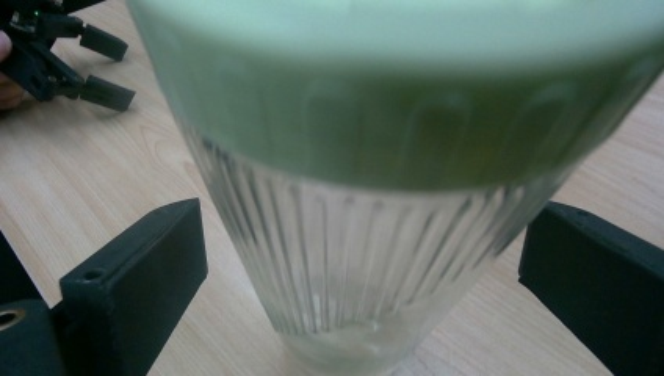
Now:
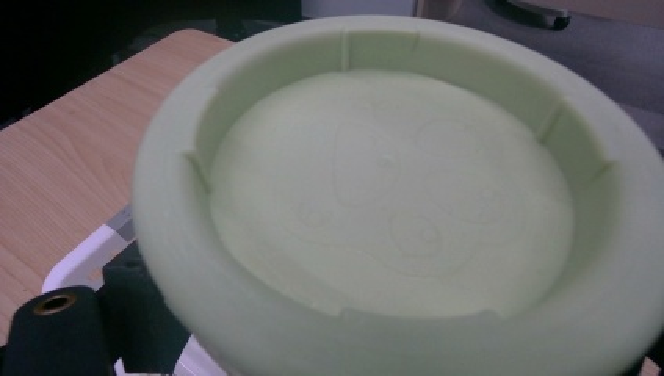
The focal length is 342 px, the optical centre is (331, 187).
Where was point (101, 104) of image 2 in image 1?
out of view
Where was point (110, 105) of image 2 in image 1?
out of view
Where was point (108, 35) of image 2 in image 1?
out of view
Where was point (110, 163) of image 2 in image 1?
out of view
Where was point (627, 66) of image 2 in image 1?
out of view
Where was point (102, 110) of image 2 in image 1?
out of view
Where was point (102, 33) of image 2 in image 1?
out of view
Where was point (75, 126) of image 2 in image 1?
out of view
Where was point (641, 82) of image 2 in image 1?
out of view
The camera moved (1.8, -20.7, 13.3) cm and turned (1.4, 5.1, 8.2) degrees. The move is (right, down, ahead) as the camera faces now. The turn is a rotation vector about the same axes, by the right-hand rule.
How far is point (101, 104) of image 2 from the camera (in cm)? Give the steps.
Match in image 1: out of view, so can't triangulate
Estimated depth: about 39.1 cm
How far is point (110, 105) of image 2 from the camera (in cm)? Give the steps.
Match in image 1: out of view, so can't triangulate
Estimated depth: about 38.9 cm
